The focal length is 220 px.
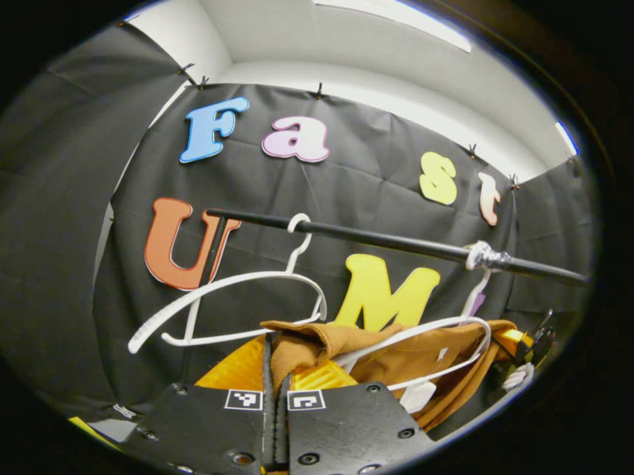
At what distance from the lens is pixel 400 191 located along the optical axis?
643 mm

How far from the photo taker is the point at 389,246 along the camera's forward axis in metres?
0.21

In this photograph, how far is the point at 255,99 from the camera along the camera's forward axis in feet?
2.02

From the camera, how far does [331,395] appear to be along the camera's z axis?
2.40 inches

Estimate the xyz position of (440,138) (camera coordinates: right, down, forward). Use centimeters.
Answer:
(56.7, -48.1, 71.5)

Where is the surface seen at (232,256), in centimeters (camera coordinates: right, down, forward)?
(-22.8, 6.1, 54.1)

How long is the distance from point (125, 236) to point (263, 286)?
49.2 cm

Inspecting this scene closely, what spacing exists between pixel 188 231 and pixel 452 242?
863 millimetres

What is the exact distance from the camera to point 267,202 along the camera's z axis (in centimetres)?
58.5

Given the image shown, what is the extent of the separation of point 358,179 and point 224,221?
44.8 centimetres

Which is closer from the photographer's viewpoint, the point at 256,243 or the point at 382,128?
the point at 256,243

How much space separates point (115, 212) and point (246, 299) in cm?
55.7

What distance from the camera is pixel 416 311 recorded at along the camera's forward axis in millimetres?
578

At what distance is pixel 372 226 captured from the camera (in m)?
0.61

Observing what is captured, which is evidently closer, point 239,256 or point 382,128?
point 239,256

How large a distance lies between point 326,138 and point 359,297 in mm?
574

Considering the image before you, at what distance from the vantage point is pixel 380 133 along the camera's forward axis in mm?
675

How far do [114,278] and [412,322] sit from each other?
1.00 metres

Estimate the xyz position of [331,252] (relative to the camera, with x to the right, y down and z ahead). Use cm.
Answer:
(4.0, 4.6, 57.7)

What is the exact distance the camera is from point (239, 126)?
0.59m

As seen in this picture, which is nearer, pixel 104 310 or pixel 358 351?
pixel 358 351
